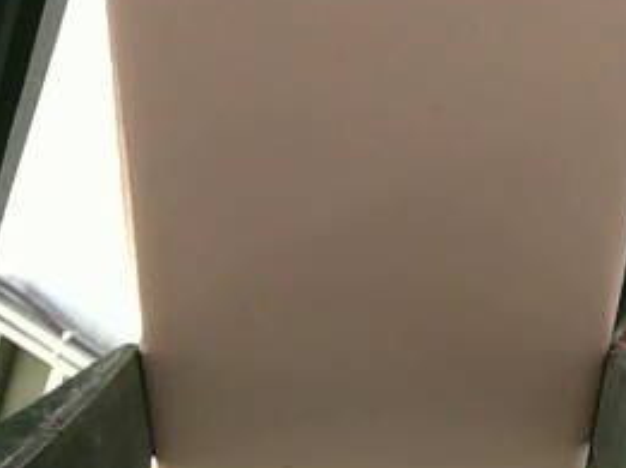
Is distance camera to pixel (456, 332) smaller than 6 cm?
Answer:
No.
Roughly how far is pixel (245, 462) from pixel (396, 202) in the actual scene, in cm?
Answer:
4.9 cm.
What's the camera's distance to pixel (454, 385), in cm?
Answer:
13.4 cm.
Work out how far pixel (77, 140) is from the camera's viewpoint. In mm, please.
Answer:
939 mm.
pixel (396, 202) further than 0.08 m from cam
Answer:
Yes.
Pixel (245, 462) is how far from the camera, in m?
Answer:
0.144 m.
